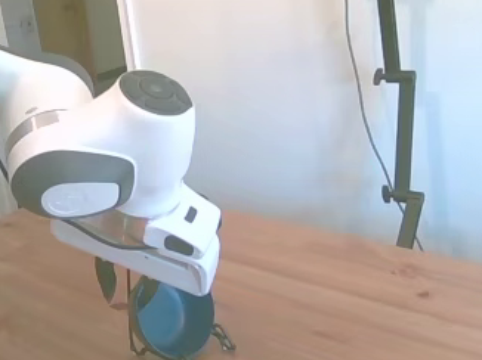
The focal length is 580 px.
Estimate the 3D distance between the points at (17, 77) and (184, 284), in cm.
29.0
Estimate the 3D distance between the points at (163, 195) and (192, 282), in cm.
13.3
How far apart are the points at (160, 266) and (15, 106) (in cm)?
24.1
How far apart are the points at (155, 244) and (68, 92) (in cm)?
18.0
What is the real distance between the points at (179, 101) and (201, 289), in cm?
23.9
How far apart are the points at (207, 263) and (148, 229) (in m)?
0.076
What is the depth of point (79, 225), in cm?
66.4
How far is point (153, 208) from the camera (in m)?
0.574
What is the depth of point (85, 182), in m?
0.505
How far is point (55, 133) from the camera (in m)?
0.509
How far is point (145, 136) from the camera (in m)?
0.514
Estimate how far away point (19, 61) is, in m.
0.576
